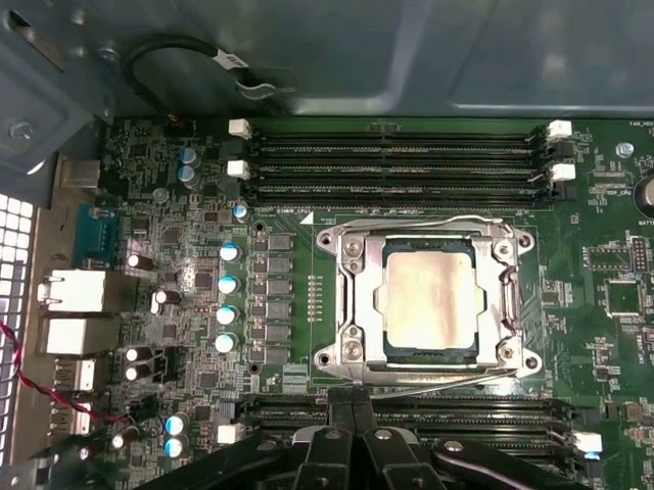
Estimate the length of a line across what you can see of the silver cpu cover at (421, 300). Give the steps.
Actual span ~ 8.3 cm
Edges: (335, 304), (519, 296)
Span in the image = sqrt((519 - 335)**2 + (304 - 296)**2) = 184 px
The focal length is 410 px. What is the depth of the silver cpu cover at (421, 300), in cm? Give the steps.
Distance = focal length * actual span / span in the image = 410 * 8.3 / 184 = 18.5 cm
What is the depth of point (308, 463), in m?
0.094
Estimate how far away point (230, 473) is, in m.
0.095
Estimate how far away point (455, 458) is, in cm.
10.3
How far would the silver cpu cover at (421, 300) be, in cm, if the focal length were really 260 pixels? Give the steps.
Distance = focal length * actual span / span in the image = 260 * 8.3 / 184 = 11.7 cm
